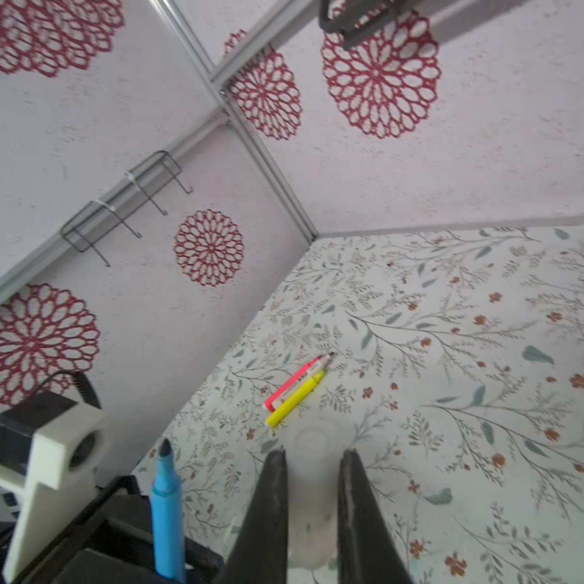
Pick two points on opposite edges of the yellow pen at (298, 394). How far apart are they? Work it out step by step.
Actual size ≈ 12.3 cm
Endpoints: (269, 426), (326, 365)
Size in the image = √((326 - 269)² + (426 - 365)²) = 83 px
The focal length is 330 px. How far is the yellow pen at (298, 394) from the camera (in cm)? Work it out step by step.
Distance from the camera = focal length × actual size / size in the image = 330 × 12.3 / 83 = 48.9 cm
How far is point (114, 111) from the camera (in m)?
0.640
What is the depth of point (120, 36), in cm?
63.8
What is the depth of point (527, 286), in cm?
42.9
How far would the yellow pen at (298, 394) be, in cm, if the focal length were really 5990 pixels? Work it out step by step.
Distance from the camera = focal length × actual size / size in the image = 5990 × 12.3 / 83 = 887.7 cm
